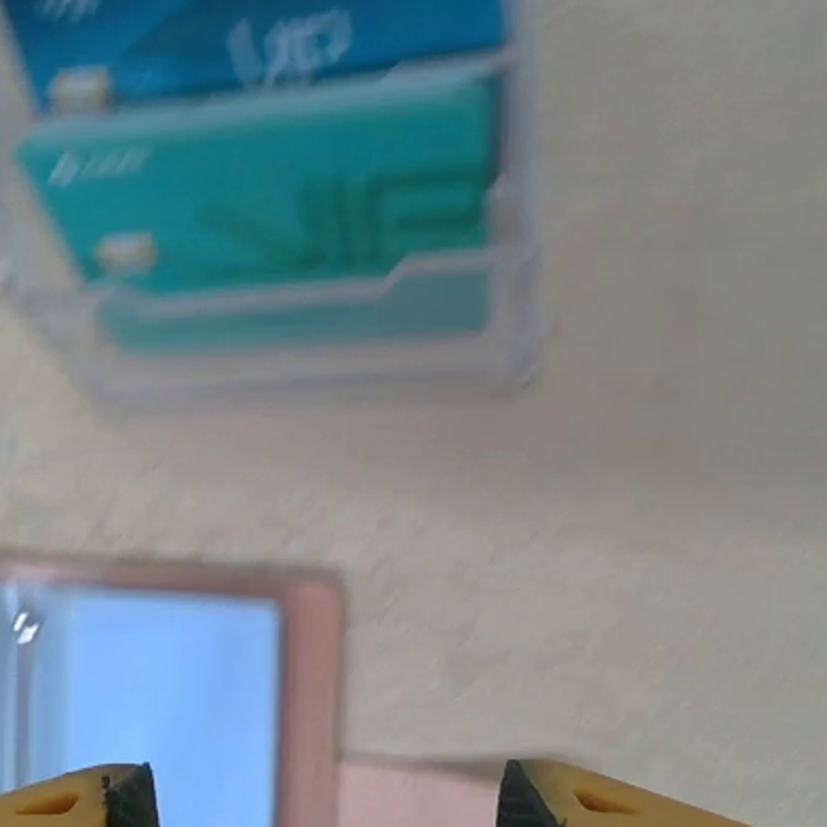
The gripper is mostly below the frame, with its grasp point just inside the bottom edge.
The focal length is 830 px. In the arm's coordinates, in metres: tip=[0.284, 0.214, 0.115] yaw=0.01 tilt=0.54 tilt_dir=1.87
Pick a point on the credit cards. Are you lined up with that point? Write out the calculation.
Credit cards: pixel (285, 209)
Where the gripper would land: (406, 665)
Offset right in the picture: about -0.020 m
Offset up in the picture: about 0.094 m
Picture right, in the arm's axes = (cos(yaw), sin(yaw)) = (cos(0.01), sin(0.01)) = (1.000, 0.010)
Picture up, in the arm's axes = (-sin(yaw), cos(yaw)) = (-0.010, 1.000)
Move = offset right * picture right + offset up * picture up = -0.020 * (1.000, 0.010) + 0.094 * (-0.010, 1.000) = (-0.021, 0.094) m
Target = tip + move = (0.284, 0.214) + (-0.021, 0.094) = (0.263, 0.308) m
Length of the move = sqrt((-0.021)^2 + 0.094^2) = 0.096 m
Lined up (within 0.02 m)? 0.096 >= 0.02, so no
